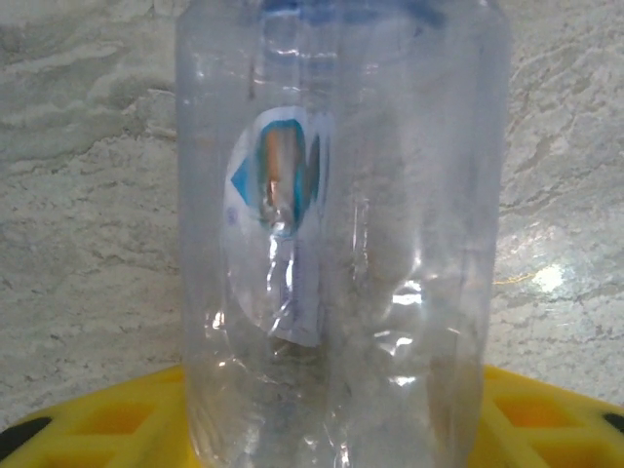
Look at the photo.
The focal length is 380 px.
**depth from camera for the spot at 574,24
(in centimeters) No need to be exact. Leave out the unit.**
10

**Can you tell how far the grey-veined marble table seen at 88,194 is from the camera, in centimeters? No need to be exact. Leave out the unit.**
9

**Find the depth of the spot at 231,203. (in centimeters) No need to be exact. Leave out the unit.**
9

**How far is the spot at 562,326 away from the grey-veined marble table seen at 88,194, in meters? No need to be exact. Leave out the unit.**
0.13

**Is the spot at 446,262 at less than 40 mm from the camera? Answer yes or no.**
no

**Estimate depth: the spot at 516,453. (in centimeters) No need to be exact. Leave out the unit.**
5

